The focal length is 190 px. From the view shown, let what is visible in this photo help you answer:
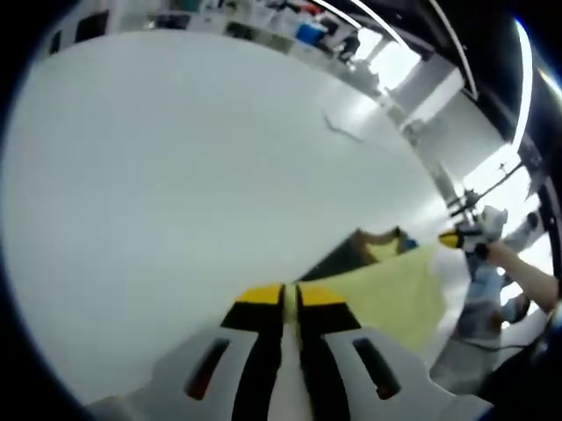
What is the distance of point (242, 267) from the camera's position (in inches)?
6.13

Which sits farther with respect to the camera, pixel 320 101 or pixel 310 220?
pixel 320 101

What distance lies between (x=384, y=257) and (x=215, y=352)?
10.22 inches

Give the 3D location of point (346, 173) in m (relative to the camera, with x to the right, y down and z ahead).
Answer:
(0.103, -0.057, 0.313)

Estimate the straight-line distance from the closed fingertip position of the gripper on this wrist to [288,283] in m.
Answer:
0.049

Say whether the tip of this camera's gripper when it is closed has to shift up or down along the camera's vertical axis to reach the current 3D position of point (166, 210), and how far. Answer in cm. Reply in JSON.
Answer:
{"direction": "up", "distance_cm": 4.6}

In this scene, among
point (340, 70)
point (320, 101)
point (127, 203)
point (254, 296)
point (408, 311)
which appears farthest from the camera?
point (340, 70)

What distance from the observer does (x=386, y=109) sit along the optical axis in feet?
7.415

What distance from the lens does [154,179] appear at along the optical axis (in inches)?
5.92

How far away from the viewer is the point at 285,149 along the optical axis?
10.47 inches

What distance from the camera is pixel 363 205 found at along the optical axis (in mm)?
290

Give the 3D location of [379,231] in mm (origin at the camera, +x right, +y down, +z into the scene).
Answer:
(151, 43, 278)

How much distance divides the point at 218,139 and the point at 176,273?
16.4cm

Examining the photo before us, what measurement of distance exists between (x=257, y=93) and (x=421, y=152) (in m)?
4.664

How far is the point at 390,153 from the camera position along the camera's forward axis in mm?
525

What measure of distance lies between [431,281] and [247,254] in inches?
15.36

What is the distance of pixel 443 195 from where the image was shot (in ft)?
5.551

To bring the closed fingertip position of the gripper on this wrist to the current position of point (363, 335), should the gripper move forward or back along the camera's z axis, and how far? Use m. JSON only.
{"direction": "back", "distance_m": 0.066}

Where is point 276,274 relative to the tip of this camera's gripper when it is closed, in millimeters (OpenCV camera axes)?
(-8, 15, 42)

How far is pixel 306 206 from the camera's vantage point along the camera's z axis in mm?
227

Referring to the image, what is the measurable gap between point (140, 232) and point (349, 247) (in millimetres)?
229

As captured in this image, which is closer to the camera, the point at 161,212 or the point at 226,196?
the point at 161,212

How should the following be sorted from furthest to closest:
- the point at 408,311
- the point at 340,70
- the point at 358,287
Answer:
1. the point at 340,70
2. the point at 408,311
3. the point at 358,287

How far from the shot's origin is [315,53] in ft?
5.345

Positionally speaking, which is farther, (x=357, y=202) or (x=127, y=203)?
(x=357, y=202)

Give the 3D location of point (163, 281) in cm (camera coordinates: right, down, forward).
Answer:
(-9.9, 6.1, 11.6)

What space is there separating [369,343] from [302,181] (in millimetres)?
214
